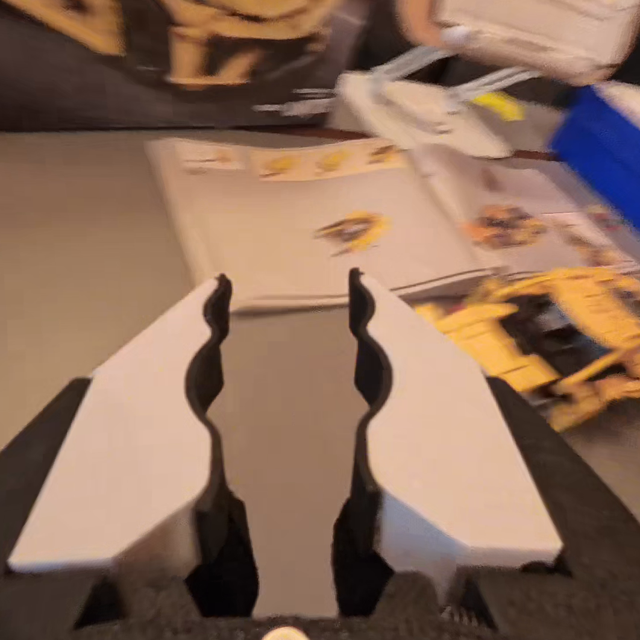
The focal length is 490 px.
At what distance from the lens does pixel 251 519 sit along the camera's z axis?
24.7cm

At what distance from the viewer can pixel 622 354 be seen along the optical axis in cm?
35.2

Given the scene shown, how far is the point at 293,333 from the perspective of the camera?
1.100 ft

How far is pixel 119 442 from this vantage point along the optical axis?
7.7 centimetres

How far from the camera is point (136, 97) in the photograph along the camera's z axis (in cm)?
38.6

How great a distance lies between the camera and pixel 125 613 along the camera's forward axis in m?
0.064

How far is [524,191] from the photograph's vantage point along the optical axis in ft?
2.051

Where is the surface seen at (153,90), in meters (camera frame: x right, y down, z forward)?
(-0.137, -0.187, 0.390)

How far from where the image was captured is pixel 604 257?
0.594 metres

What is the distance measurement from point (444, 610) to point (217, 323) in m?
0.076

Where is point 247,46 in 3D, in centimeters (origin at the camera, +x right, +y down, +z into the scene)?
(-6.3, -23.2, 41.1)

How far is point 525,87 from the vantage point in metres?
3.184

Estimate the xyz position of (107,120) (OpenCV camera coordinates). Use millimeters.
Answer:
(-173, -162, 385)
